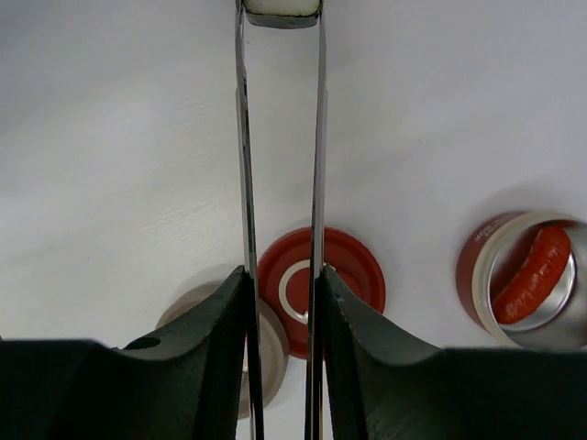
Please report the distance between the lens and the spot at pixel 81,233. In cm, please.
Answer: 31.5 centimeters
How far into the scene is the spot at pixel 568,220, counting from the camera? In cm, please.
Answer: 28.0 centimeters
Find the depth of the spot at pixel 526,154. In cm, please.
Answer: 31.9 centimeters
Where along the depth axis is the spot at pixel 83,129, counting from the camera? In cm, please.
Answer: 30.9 centimeters
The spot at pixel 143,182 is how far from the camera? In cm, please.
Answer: 31.3 centimeters
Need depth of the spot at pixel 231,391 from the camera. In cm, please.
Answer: 10.2 centimeters
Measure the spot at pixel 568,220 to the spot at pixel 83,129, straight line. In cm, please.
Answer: 40.8 centimeters
